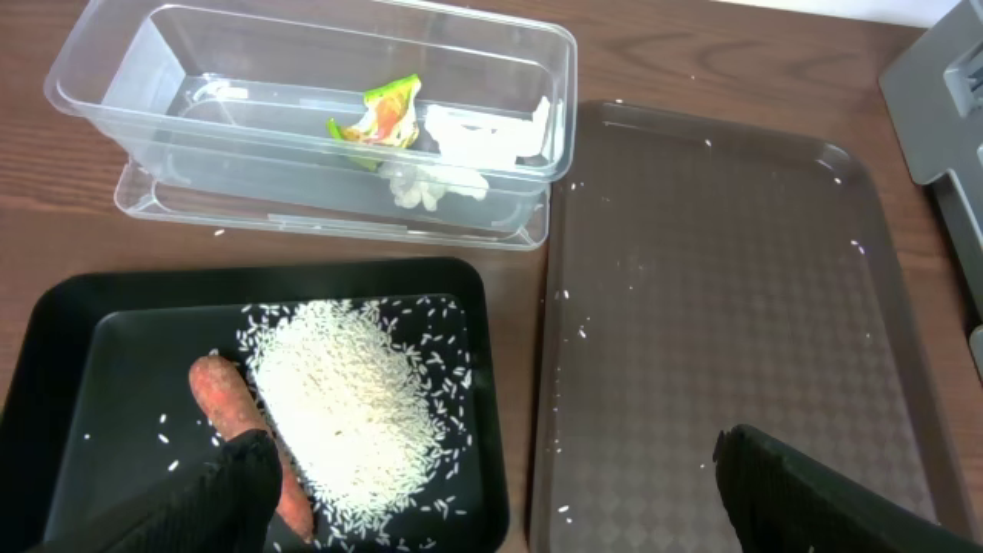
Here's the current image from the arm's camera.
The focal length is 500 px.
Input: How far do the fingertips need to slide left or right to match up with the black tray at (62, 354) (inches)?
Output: left by 10.6
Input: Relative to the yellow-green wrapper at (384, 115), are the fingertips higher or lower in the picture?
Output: lower
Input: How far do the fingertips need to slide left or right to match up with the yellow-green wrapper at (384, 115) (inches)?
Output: left by 3.6
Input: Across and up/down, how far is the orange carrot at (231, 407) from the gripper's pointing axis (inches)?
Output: left by 6.2, then down by 5.1
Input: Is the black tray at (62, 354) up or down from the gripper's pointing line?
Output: down
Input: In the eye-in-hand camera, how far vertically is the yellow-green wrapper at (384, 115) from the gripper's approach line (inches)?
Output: up by 0.4
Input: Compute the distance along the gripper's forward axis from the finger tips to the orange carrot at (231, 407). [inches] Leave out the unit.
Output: 6.3
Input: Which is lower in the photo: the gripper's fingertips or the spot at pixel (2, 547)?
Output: the spot at pixel (2, 547)
